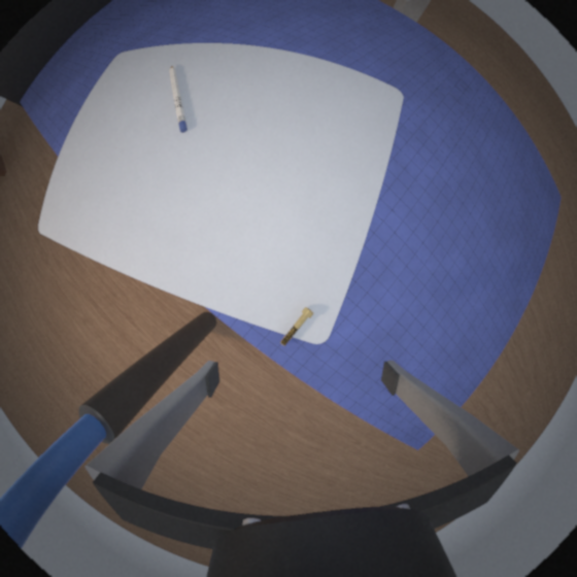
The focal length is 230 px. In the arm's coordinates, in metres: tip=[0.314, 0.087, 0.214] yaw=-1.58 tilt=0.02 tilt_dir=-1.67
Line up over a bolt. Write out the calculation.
Bolt: pixel (297, 325)
Spot straight below the gripper: (293, 322)
Offset right in the picture ≈ 0.004 m
Offset up in the picture ≈ 0.000 m
Picture right, in the arm's axes = (cos(yaw), sin(yaw)) = (cos(-1.58), sin(-1.58)) = (-0.009, -1.000)
Picture up, in the arm's axes = (-sin(yaw), cos(yaw)) = (1.000, -0.009)
Move = offset right × picture right + offset up × picture up = 0.004 × (-0.009, -1.000) + 0.000 × (1.000, -0.009) = (0.000, -0.004) m
Goal = tip + move = (0.314, 0.087) + (0.000, -0.004) = (0.314, 0.083) m
Length of the move = √(0.000² + (-0.004)²) = 0.004 m
Lined up already (within 0.02 m)? 0.004 < 0.02, so yes
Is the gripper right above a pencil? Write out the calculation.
Pencil: pixel (177, 101)
Spot straight below the gripper: (293, 322)
Offset right in the picture ≈ -0.154 m
Offset up in the picture ≈ 0.284 m
Picture right, in the arm's axes = (cos(yaw), sin(yaw)) = (cos(-1.58), sin(-1.58)) = (-0.009, -1.000)
Picture up, in the arm's axes = (-sin(yaw), cos(yaw)) = (1.000, -0.009)
Move = offset right × picture right + offset up × picture up = -0.154 × (-0.009, -1.000) + 0.284 × (1.000, -0.009) = (0.285, 0.151) m
Goal = tip + move = (0.314, 0.087) + (0.285, 0.151) = (0.599, 0.238) m
Length of the move = √(0.285² + 0.151²) = 0.323 m
Lined up (within 0.02 m)? 0.323 ≥ 0.02, so no
